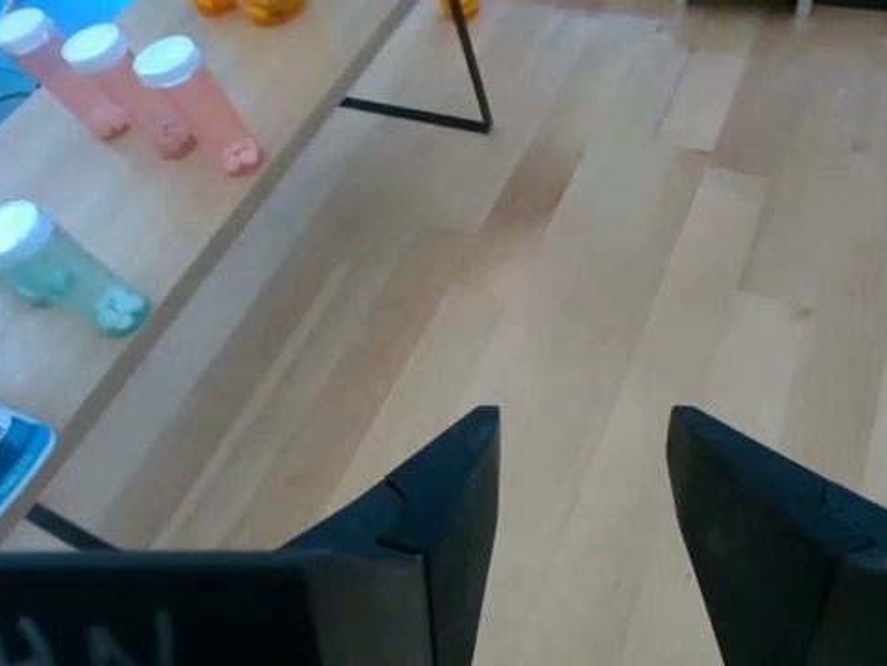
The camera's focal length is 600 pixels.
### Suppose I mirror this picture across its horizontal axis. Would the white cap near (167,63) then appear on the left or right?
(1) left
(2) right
1

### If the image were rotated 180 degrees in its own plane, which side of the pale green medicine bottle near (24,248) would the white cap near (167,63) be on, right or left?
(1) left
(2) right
1

